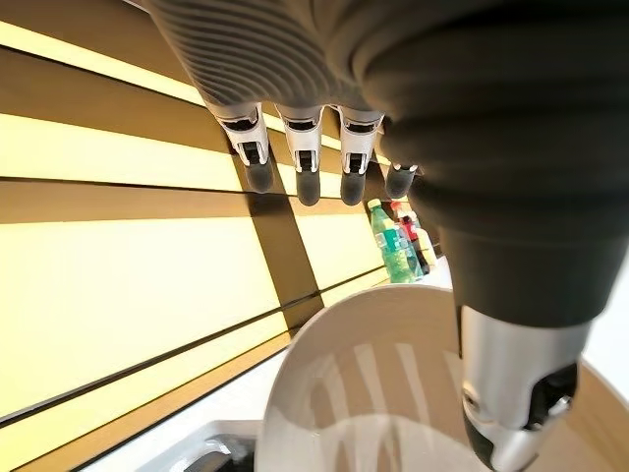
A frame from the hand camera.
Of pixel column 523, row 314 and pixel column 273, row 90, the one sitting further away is pixel column 273, row 90.
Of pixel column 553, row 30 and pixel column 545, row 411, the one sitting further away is pixel column 545, row 411.
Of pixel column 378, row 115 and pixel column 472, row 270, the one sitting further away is pixel column 378, row 115.
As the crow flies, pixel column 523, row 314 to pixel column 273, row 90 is 9cm.
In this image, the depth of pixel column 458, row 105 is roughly 5cm.
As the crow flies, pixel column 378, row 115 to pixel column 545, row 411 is 11cm.
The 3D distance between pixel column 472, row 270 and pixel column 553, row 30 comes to 4cm.
